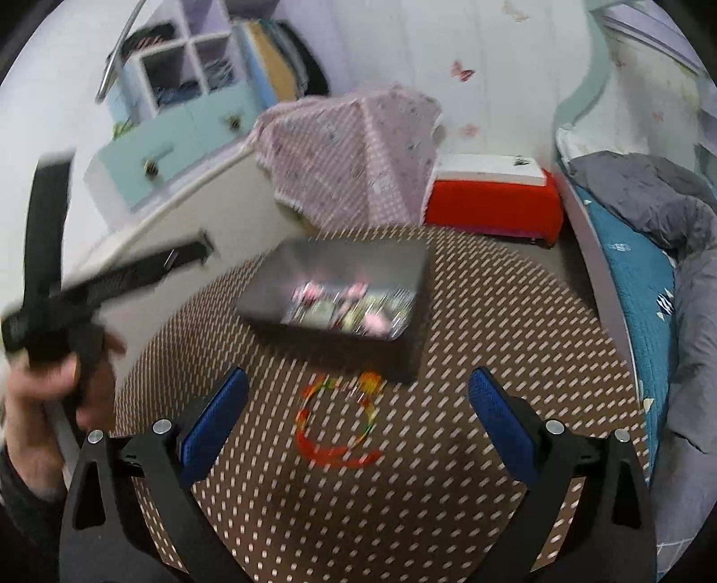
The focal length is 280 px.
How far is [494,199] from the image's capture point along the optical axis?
1153 mm

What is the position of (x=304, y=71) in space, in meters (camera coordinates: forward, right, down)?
(1.047, -0.263, -1.109)

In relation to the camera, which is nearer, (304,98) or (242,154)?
(242,154)

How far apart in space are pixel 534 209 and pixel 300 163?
1.085m

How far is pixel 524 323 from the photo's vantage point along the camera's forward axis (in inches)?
8.24

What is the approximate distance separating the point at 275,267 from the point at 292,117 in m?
0.893

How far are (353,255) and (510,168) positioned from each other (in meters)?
1.306

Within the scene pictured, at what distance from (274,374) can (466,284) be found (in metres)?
0.202

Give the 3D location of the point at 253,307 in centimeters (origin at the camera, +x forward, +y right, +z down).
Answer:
(20.5, -7.9, 1.2)

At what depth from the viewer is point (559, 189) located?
3.496ft

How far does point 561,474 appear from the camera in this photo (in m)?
0.044

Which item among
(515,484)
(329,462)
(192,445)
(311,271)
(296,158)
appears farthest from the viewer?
(296,158)

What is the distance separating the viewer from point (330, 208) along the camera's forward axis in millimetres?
1066

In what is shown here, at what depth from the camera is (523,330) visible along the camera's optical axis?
0.672ft

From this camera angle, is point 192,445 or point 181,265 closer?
point 192,445

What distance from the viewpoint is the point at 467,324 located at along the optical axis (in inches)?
8.87

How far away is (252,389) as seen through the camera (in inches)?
9.05
